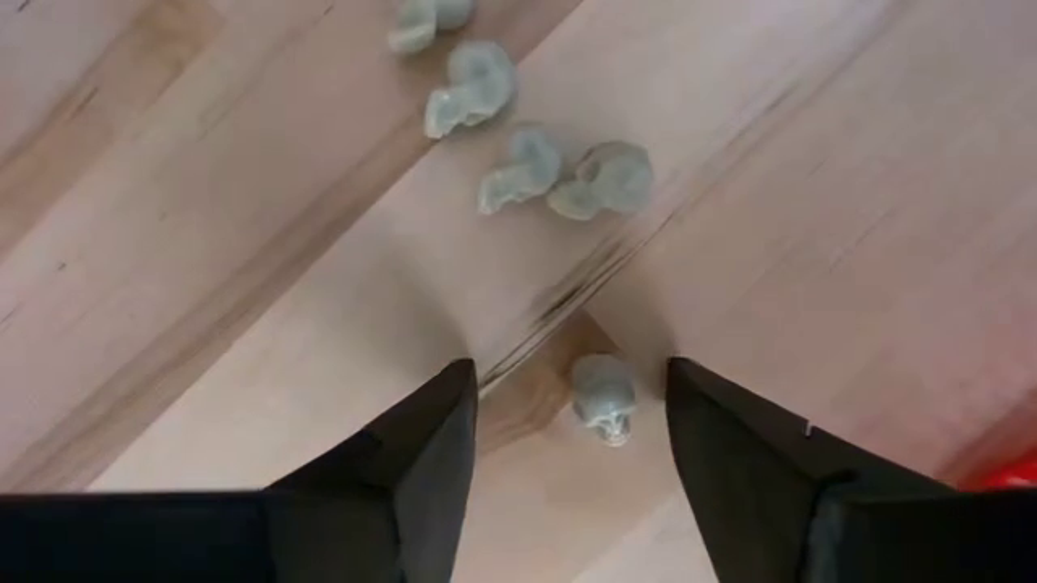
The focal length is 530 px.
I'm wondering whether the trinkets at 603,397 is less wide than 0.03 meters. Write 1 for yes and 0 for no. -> 1
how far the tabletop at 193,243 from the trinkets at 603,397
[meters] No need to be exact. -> approx. 0.09 meters
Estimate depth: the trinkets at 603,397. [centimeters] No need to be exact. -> approx. 10 centimeters
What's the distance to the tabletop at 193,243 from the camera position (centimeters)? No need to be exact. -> approx. 10 centimeters
